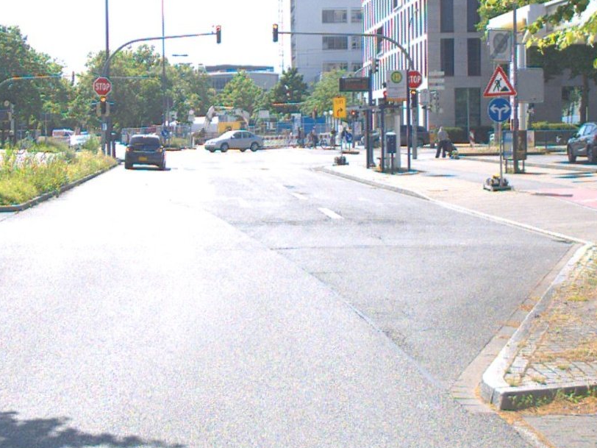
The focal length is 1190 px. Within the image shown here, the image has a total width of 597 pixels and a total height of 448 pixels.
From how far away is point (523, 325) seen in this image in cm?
954

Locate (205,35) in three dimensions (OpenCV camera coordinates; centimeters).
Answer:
(-467, -900, 5906)

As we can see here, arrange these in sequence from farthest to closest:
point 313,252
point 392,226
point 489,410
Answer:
1. point 392,226
2. point 313,252
3. point 489,410

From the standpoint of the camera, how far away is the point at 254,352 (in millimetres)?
8362

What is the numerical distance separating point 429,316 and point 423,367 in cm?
238

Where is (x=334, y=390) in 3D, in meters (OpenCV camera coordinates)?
(0.21, 0.94, 7.21)

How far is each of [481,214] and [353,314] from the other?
1395 centimetres

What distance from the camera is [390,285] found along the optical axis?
40.8 ft

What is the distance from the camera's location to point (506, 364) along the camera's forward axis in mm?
7657

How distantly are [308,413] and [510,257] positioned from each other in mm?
9247

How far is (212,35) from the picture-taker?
59.0m

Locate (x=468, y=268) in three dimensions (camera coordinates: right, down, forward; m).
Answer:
(1.96, 0.48, 13.98)

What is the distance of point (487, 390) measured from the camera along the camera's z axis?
7.26 metres

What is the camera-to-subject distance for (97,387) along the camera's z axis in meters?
7.22

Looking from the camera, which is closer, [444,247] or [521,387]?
[521,387]

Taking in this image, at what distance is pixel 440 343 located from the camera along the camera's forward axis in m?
8.85

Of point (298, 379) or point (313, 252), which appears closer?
point (298, 379)

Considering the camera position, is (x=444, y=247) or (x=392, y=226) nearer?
(x=444, y=247)

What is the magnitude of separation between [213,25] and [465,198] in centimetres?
3282

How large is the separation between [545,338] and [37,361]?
139 inches

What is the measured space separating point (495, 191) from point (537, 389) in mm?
23176

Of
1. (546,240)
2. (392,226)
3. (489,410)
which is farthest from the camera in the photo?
(392,226)

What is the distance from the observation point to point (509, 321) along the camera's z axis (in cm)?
1000
